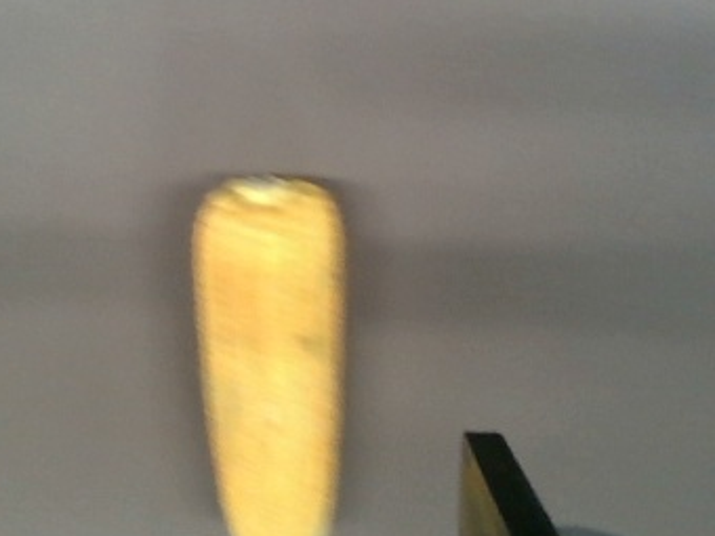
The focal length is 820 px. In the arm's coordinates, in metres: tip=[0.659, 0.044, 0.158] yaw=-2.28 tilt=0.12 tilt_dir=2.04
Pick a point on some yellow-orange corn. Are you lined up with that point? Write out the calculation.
Yellow-orange corn: pixel (266, 234)
Where the gripper would land: (262, 258)
Error right in the image ≈ 0.001 m
Error up in the image ≈ 0.008 m
Image right, in the arm's axes = (cos(yaw), sin(yaw)) = (cos(-2.28), sin(-2.28)) = (-0.651, -0.759)
Image up, in the arm's axes = (-sin(yaw), cos(yaw)) = (0.759, -0.651)
Move = error right × image right + error up × image up = 0.001 × (-0.651, -0.759) + 0.008 × (0.759, -0.651) = (0.005, -0.006) m
New position = tip + move = (0.659, 0.044) + (0.005, -0.006) = (0.664, 0.038) m
Distance to move = √(0.005² + (-0.006)²) = 0.008 m
Lined up (within 0.02 m)? 0.008 < 0.02, so yes
